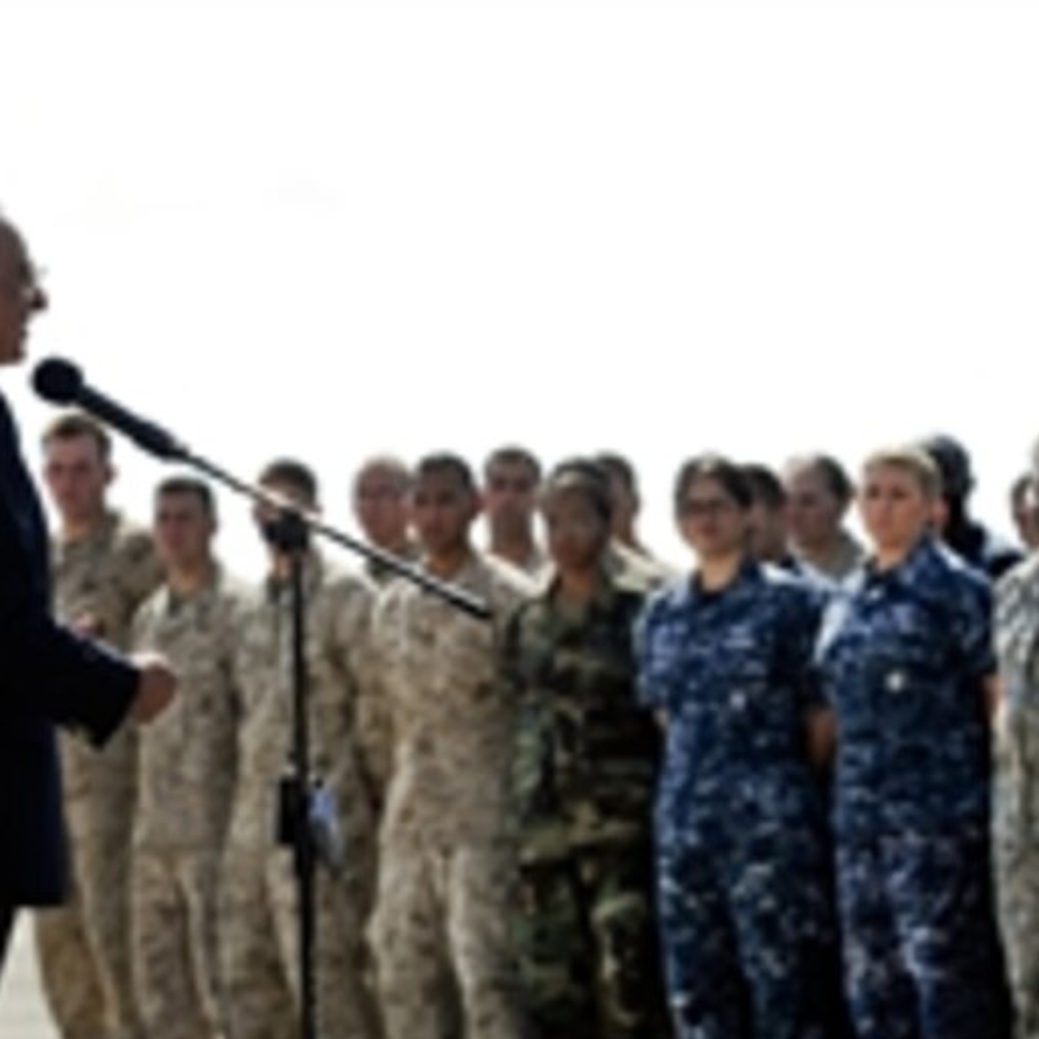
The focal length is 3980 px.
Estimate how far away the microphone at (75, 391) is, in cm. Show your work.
Opposite edges: (33, 367), (187, 448)
Actual size across the view ~ 31.0 cm
Size in pixels = sqrt((187 - 33)**2 + (448 - 367)**2) = 174 px
Depth = focal length * actual size / size in pixels = 3980 * 31.0 / 174 = 709.1 cm
